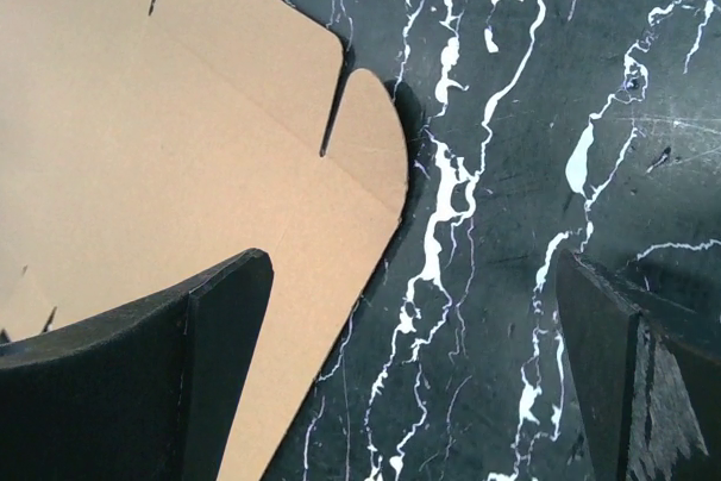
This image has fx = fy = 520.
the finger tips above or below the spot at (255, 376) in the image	above
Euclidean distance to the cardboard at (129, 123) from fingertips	0.297 metres
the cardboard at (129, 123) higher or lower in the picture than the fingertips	higher
